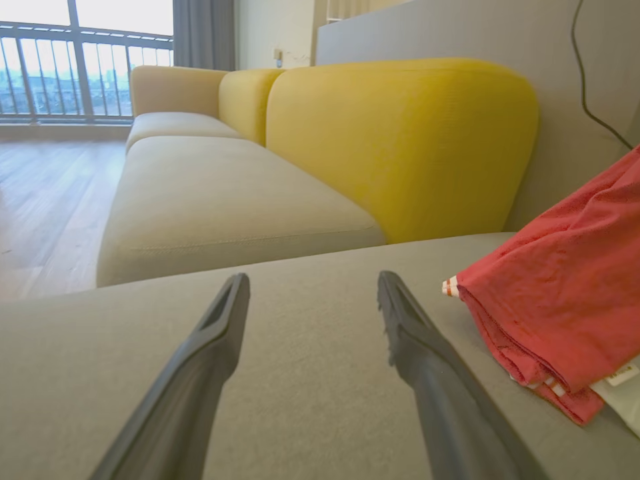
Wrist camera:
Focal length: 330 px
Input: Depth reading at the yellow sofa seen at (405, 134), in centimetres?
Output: 72.0 cm, roughly.
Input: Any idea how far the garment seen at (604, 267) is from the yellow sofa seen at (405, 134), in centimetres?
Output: Straight line: 52.7 cm.
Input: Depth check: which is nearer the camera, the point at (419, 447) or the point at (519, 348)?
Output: The point at (419, 447) is closer to the camera.
